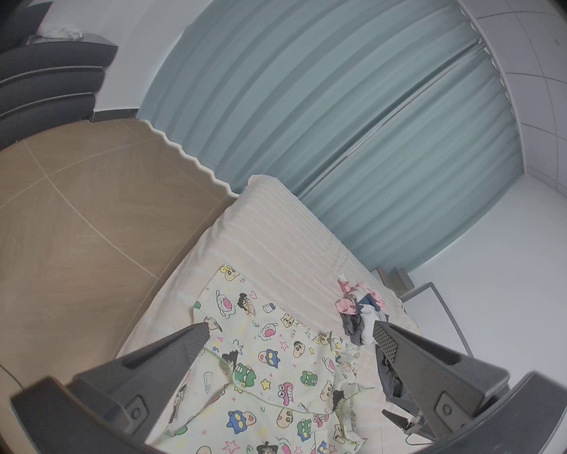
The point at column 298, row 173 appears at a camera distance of 1.398 m.
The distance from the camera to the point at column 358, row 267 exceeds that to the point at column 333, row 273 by 0.426 m.
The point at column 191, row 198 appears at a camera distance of 1.120 m.
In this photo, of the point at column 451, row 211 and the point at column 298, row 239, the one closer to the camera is the point at column 298, row 239.
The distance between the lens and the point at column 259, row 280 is 0.476 m.
